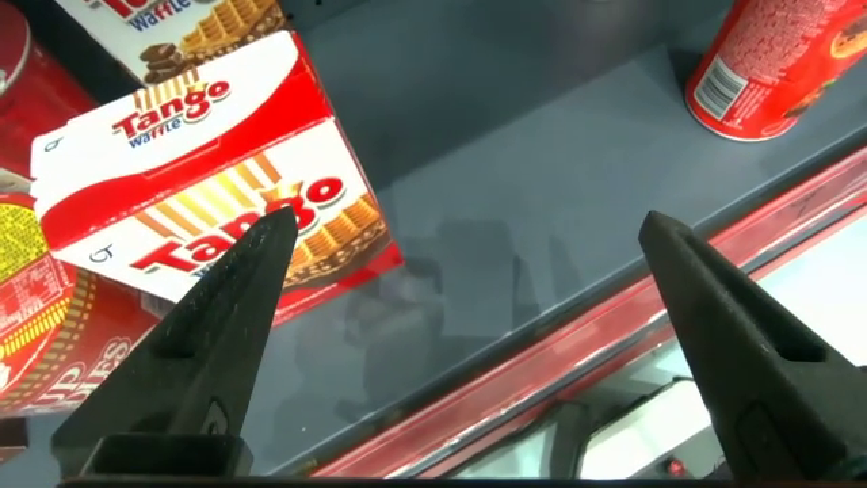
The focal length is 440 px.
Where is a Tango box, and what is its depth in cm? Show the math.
Position in the image: (203, 176)
Edge pixels: (62, 260), (346, 138)
Size in pixels = sqrt((346 - 62)^2 + (260 - 138)^2) = 309 px
Actual size: about 9.9 cm
Depth = focal length * actual size / size in pixels = 440 * 9.9 / 309 = 14.1 cm
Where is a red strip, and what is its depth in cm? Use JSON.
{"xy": [585, 336], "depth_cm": 25.8}
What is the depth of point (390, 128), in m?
0.309
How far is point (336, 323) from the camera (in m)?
0.260
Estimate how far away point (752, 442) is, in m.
0.080
